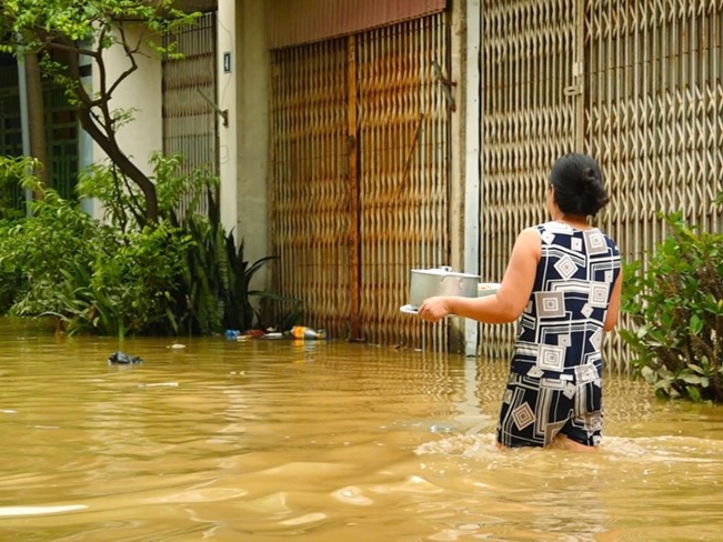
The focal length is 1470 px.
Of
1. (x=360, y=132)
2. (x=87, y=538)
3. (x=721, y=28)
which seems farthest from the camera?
(x=360, y=132)

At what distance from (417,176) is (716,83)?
3637 millimetres

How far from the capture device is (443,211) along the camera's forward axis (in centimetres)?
1203

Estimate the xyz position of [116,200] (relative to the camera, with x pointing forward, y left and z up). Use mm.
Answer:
(14884, 2485, 714)

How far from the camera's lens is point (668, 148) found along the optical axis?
9635 millimetres

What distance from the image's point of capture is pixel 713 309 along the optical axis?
7.79 metres

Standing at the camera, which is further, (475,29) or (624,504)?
(475,29)

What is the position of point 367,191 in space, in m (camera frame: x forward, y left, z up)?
(13.09, -0.05, 0.71)

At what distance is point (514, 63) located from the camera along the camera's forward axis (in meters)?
11.3

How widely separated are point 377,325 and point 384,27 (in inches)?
102

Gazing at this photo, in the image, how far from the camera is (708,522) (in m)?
4.41

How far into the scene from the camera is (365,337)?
1312cm

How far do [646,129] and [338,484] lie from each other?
17.7 feet

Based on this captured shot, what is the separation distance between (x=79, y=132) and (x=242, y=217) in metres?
4.37

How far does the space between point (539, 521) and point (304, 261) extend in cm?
969

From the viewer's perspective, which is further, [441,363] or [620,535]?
[441,363]

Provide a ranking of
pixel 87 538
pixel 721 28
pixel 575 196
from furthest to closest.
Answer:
pixel 721 28, pixel 575 196, pixel 87 538

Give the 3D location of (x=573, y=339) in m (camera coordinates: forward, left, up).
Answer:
(5.59, -0.80, -0.26)

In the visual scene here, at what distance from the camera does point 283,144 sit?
46.7ft

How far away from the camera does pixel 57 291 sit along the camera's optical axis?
14.5 m

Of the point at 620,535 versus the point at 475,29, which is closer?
the point at 620,535

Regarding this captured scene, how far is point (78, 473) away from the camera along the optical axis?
544 centimetres

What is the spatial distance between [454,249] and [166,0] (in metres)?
3.73
